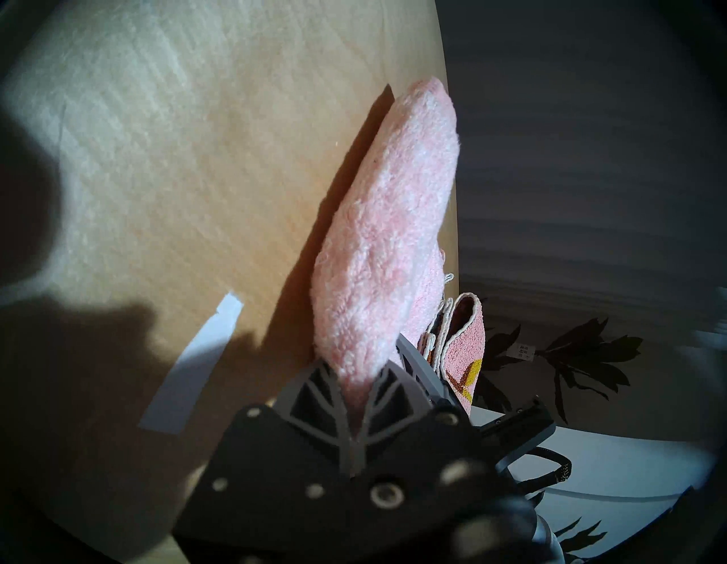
Prompt: whats closer to the camera the terry at [385, 236] or the patterned towel at [468, 354]
Answer in a sentence.
Response: The closer one is the terry.

Prompt: In terms of distance to the camera, which is greater: the spot at [496, 445] or the spot at [475, 410]? Answer in a sentence.
Response: I think the spot at [475, 410].

Prompt: Is the spot at [109, 168] more in the foreground than the spot at [334, 106]? Yes or no?
Response: Yes

